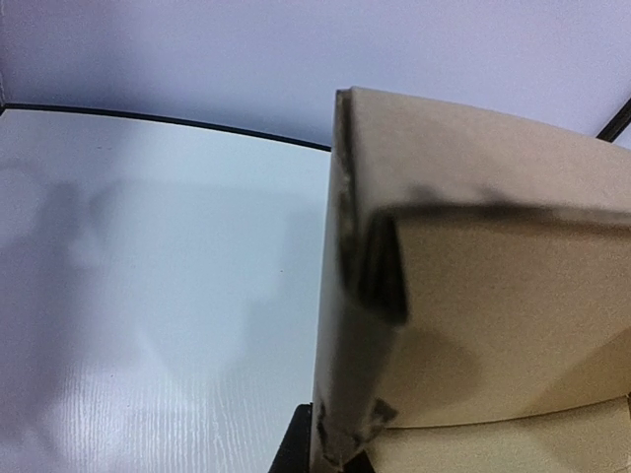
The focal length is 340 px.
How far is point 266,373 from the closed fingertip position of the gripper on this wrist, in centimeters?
21.7

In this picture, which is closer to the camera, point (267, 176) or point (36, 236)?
point (36, 236)

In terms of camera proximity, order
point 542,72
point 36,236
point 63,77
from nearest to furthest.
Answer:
point 36,236, point 63,77, point 542,72

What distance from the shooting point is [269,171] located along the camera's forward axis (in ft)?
1.487

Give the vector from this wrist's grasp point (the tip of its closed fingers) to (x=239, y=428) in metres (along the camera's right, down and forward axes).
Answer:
(-0.061, 0.109, 0.163)

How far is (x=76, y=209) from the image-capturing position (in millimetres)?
314

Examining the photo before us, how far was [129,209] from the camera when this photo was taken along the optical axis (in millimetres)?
340

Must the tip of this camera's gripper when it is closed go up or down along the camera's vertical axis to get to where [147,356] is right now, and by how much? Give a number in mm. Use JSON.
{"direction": "down", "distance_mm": 50}

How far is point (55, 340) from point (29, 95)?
1.335 ft

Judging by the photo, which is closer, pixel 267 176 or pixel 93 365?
pixel 93 365

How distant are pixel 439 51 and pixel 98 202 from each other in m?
0.508

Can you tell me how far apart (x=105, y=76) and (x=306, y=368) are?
1.543 ft

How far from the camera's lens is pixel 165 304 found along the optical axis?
0.296 metres

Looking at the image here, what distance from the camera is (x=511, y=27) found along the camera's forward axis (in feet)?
1.281

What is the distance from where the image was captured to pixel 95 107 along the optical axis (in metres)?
0.428

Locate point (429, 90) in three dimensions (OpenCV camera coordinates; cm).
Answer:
(19.8, -23.9, 48.8)

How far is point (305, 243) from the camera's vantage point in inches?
15.78

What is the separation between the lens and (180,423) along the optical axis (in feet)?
0.787

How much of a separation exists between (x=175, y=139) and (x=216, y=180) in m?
0.095

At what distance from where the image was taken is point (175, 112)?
1.532 feet

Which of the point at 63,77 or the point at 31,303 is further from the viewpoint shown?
the point at 63,77

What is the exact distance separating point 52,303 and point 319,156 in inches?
16.31

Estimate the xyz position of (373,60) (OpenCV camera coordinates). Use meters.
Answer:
(0.096, -0.258, 0.440)

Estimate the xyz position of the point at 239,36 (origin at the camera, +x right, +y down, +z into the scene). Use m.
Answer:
(-0.090, -0.267, 0.390)

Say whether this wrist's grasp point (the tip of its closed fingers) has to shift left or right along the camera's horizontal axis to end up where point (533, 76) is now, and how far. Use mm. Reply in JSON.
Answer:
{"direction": "right", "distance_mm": 403}

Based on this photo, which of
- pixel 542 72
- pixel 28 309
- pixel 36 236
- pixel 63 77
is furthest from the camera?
pixel 542 72

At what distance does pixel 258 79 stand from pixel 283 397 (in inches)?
16.12
